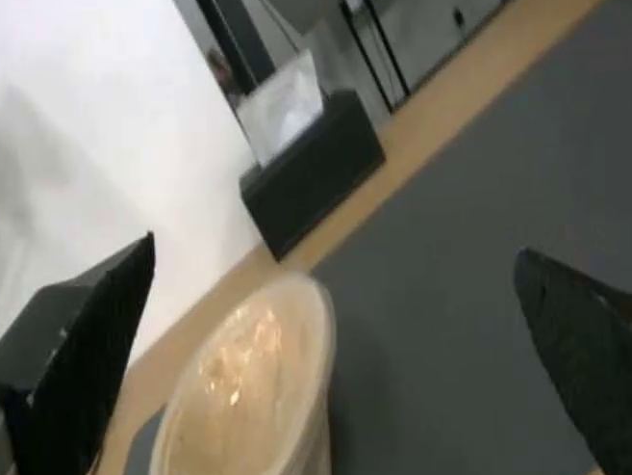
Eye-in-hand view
Is the surface at (324, 118) farther from the camera than the surface at (520, 387), or is it the other way around? Answer in a sentence.
Answer:
Between the surface at (520, 387) and the surface at (324, 118), the one that lies farther from the camera is the surface at (324, 118).
What is the range offset of the surface at (50, 134) behind the surface at (628, 150)? Answer in a sentence.
Answer:
The surface at (50, 134) is more remote from the camera than the surface at (628, 150) by 0.383 m.
How far is it from the surface at (520, 387) over to the surface at (324, 118)? Answer in a sentence.
Answer:
Measured in 3D, the distance from the surface at (520, 387) to the surface at (324, 118) is 0.454 m.
Is the surface at (492, 398) further away from the camera than the surface at (398, 223)?
Answer:
no
